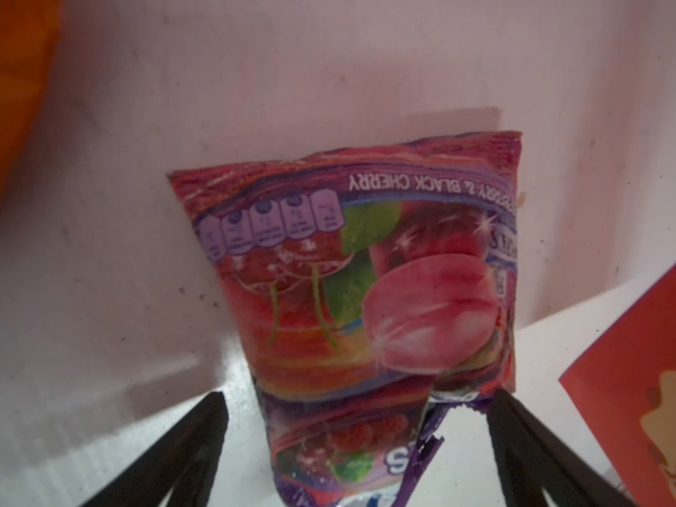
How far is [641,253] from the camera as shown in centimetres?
20.5

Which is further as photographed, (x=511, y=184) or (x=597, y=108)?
(x=597, y=108)

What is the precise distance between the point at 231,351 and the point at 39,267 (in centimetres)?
5.9

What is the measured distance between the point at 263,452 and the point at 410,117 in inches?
5.62

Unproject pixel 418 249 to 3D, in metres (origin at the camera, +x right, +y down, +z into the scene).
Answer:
(0.024, -0.001, 0.084)

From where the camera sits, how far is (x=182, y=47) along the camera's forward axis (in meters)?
0.082

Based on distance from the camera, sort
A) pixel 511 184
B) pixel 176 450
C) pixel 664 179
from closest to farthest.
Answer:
pixel 176 450 < pixel 511 184 < pixel 664 179

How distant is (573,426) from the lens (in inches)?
8.93

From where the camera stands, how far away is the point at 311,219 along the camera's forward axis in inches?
3.13

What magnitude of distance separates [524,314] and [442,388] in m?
0.114

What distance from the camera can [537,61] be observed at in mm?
128

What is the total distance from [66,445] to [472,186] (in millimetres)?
152

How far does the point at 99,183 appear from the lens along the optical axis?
0.273 feet

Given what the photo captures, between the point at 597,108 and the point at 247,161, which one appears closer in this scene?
the point at 247,161

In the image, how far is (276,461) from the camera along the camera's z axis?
0.305 ft

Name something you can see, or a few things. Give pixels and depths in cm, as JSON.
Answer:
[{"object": "purple cherry pouch", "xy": [382, 285], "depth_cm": 8.2}]

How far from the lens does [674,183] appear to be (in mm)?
201

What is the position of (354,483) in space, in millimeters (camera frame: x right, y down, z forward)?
(6, 70, 93)
